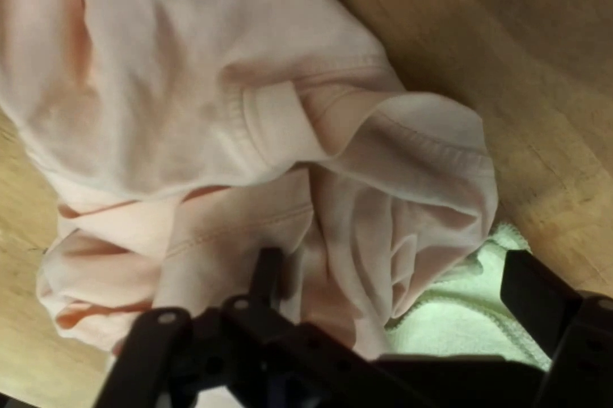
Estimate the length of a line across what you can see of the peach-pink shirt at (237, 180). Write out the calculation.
True size ≈ 17.3 cm
Edge pixels: (47, 180), (494, 180)
Size in the image = 494 − 47 = 447 px
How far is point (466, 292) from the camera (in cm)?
19.6
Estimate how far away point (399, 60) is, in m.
0.163
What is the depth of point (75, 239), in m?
0.175
